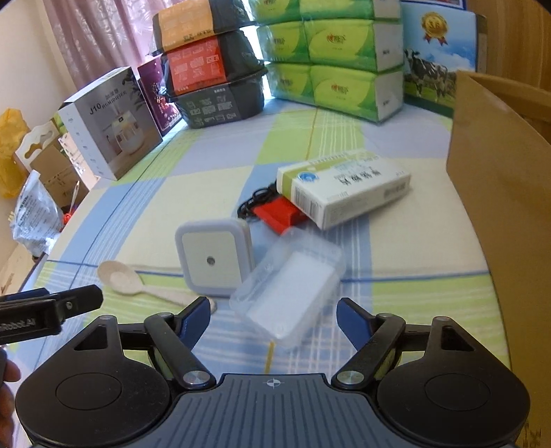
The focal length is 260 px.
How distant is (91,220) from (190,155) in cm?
20.2

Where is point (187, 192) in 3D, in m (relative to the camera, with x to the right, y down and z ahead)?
(-0.118, -0.044, 0.340)

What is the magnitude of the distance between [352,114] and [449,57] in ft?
0.67

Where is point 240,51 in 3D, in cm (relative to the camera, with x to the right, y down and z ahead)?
(-5.8, -29.9, 38.0)

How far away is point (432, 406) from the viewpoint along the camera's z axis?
1.54 inches

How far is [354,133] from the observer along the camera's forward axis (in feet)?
1.17

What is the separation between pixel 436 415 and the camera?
1.43 inches

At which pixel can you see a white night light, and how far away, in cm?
(214, 259), 20.6 cm

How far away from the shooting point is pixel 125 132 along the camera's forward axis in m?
0.41

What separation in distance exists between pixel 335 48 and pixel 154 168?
356 mm

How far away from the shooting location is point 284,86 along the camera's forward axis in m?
0.47

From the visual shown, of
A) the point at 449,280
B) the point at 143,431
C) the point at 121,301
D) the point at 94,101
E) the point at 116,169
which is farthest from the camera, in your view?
the point at 116,169

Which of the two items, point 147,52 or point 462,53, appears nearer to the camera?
point 462,53

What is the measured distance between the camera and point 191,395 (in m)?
0.05

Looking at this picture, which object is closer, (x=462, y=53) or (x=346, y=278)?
(x=346, y=278)

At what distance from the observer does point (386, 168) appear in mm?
246

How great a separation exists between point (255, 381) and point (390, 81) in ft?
1.37

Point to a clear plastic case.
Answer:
[291,294]

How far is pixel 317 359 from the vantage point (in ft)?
0.54
